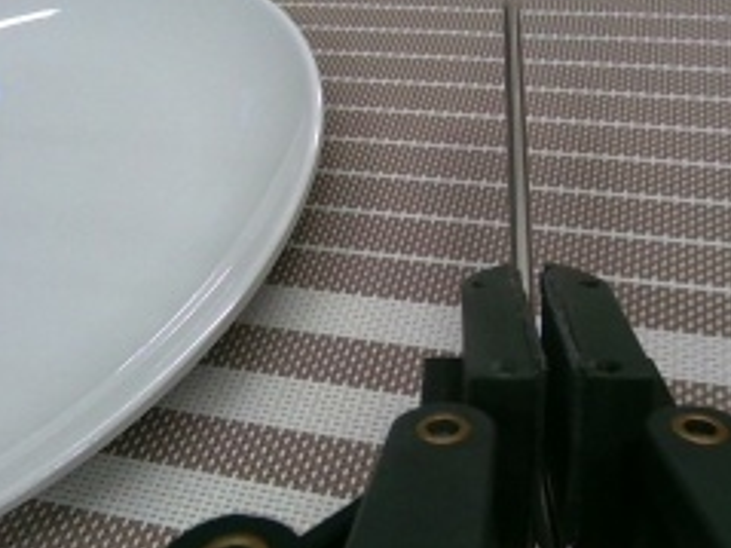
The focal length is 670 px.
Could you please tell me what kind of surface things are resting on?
A striped woven mat or cloth
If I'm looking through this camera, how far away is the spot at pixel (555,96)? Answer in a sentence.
From the viewpoint of this photo, the spot at pixel (555,96) is 17.9 cm away.
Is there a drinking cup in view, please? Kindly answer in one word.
No
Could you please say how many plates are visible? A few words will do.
One plate
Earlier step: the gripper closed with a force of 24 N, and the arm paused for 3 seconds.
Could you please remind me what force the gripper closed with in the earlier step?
The gripper closed with a force of 24 N.
